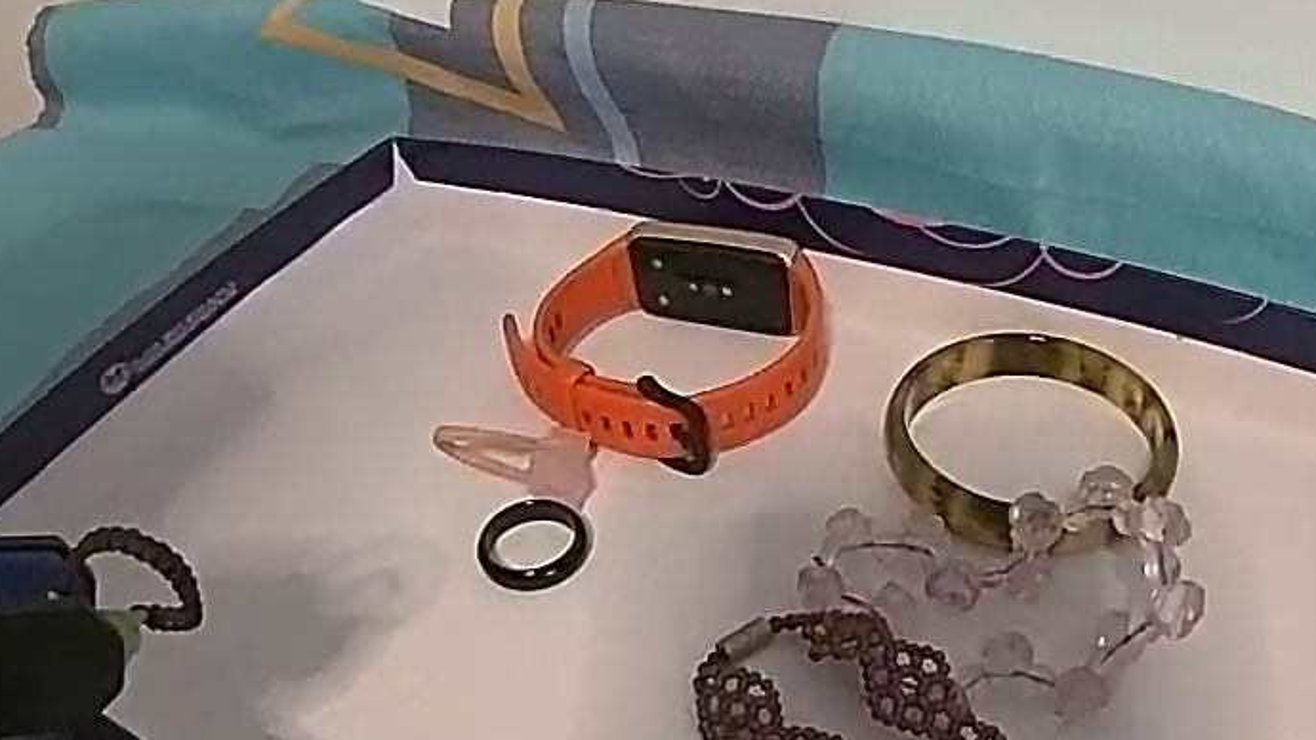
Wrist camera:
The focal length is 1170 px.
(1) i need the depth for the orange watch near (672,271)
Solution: Looks like 0.274 metres.
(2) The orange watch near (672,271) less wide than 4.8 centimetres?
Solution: no
